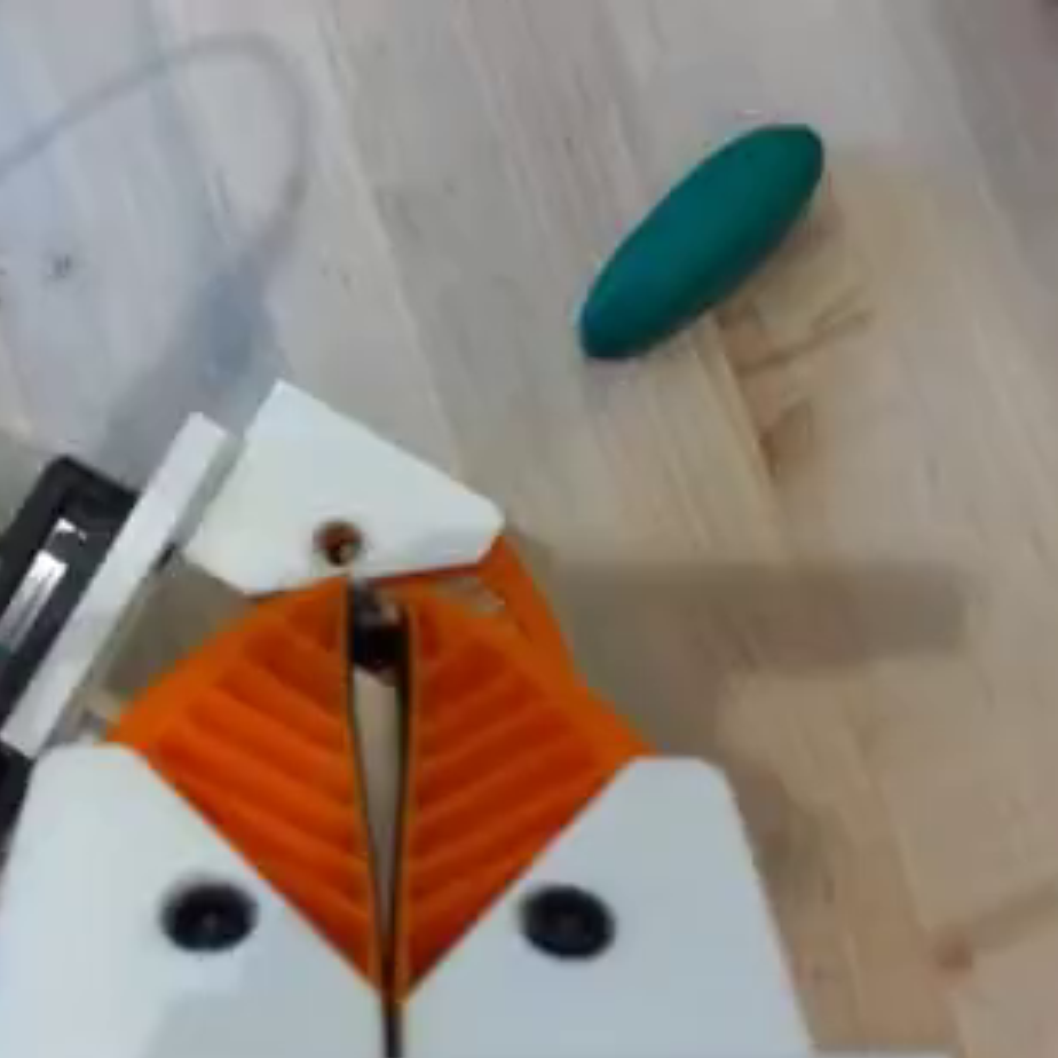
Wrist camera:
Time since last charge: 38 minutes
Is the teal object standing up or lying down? Lying
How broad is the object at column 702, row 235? 3.5 cm
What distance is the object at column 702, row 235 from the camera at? 37.9 cm
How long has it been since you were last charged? It has been 38 minutes since the last charge.
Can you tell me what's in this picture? A white and orange gripper is above a pale wooden surface with a smooth, oblong teal object on it.
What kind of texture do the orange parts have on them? They have a row of slanted, parallel ridges.
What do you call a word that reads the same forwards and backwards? It's called a palindrome.
